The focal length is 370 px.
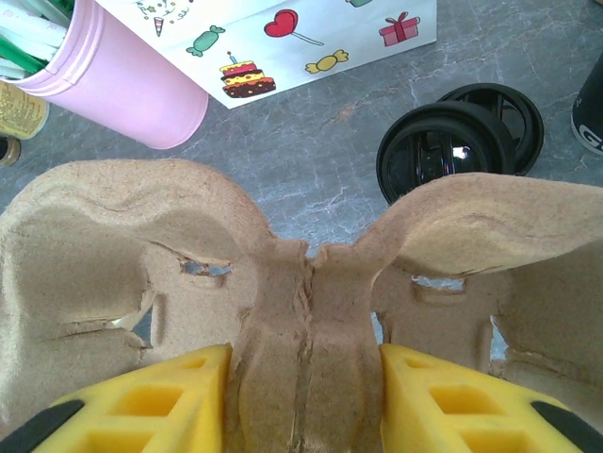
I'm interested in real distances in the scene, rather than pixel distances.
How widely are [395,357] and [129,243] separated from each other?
3.05 inches

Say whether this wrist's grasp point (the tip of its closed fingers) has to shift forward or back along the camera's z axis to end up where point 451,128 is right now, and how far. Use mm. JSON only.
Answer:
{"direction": "forward", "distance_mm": 139}

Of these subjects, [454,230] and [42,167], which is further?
[42,167]

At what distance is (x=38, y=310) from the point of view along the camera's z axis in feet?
0.326

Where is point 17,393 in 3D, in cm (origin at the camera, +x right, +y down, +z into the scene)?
(-8.1, 4.8, 10.3)

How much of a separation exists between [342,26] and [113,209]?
0.876ft

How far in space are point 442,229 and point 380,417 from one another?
1.67 inches

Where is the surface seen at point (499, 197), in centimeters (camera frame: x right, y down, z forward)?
(4.0, -0.5, 7.5)

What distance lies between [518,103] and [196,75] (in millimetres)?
263

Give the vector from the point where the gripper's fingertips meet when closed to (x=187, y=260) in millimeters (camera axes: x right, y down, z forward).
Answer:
(-36, -24, 18)

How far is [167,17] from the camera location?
254 mm

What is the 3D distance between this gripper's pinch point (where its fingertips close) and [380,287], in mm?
27

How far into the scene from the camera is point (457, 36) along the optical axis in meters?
0.318

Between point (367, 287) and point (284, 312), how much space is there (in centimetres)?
1.9

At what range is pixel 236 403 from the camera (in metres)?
0.078

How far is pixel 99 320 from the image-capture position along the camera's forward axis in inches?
4.49

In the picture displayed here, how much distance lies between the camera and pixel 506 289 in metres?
0.108

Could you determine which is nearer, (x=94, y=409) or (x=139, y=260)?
(x=94, y=409)

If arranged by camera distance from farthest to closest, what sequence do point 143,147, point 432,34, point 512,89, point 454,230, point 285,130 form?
point 143,147 > point 285,130 > point 432,34 > point 512,89 > point 454,230

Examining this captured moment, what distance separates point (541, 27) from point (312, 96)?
0.650ft

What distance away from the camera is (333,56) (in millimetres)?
325

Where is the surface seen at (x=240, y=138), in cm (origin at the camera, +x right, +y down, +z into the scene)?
(-6.6, -8.7, 37.8)

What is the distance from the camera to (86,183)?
7.9 cm

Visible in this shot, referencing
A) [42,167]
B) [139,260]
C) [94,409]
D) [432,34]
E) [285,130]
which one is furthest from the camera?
[42,167]

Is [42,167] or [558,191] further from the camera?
[42,167]

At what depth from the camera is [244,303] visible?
0.106 metres

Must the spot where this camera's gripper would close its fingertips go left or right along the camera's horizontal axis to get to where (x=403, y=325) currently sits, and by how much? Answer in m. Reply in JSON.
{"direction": "right", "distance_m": 0.026}
